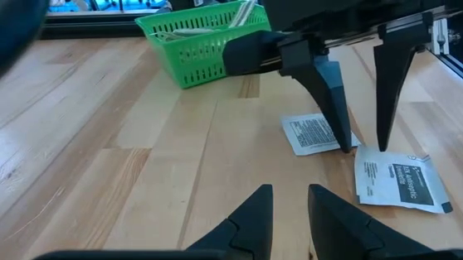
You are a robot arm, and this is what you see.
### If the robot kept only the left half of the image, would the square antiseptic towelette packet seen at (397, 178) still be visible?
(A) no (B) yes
(A)

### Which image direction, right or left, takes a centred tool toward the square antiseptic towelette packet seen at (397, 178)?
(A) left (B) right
(B)

